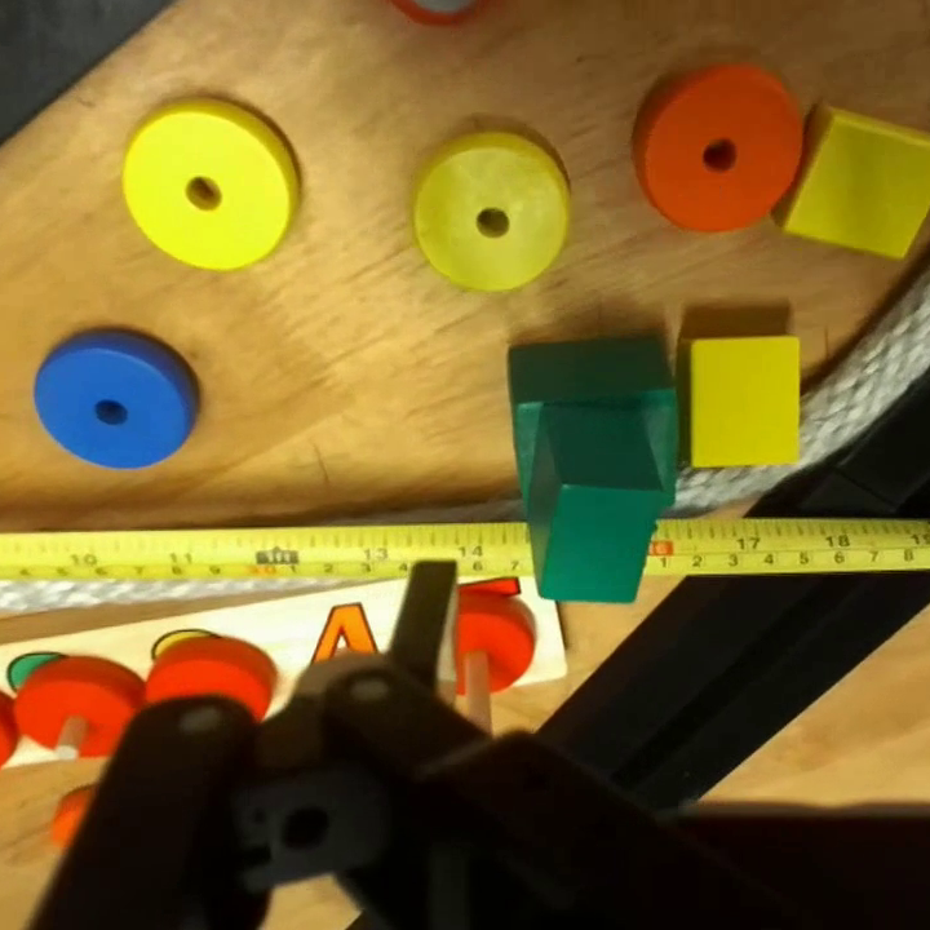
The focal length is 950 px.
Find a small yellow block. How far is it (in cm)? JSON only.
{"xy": [875, 165], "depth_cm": 21.6}
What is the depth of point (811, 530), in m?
0.264
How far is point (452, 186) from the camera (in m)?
0.212
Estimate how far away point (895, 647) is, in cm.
32.9
